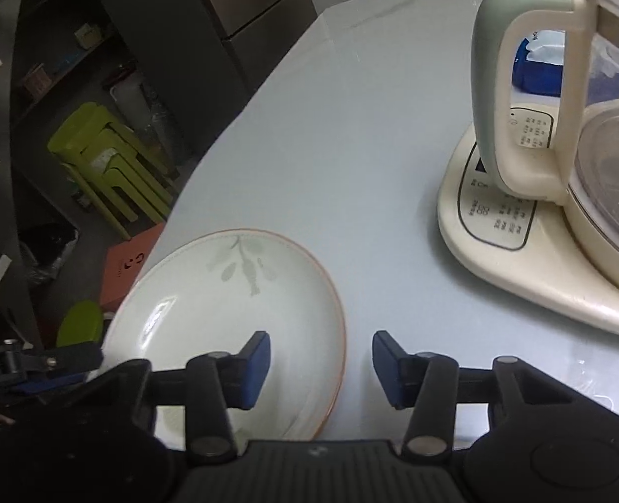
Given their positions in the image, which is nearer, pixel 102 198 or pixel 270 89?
pixel 270 89

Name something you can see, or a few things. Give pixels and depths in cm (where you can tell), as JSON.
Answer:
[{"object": "plate", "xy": [215, 302], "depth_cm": 21.4}, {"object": "glass kettle", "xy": [612, 182]}]

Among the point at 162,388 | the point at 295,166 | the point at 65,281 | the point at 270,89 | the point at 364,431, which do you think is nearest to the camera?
the point at 162,388

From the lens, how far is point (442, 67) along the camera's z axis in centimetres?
38.3

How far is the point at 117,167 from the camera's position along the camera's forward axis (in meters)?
1.269

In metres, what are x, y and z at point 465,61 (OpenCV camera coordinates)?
(0.189, -0.232, 0.380)

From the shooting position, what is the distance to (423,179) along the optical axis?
290 millimetres

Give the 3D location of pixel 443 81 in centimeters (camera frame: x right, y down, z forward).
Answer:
(15.0, -19.1, 36.6)

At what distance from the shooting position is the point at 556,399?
0.067 m

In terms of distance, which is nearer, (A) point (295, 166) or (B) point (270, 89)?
(A) point (295, 166)

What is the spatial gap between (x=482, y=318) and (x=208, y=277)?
0.170m

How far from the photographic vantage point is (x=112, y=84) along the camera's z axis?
6.024 feet

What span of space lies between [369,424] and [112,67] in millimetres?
2452

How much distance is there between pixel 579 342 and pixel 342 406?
0.152 metres

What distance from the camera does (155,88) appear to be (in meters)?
1.392

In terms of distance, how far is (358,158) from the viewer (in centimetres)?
33.1

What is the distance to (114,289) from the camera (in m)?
1.344

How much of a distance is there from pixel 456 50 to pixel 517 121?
0.228 m
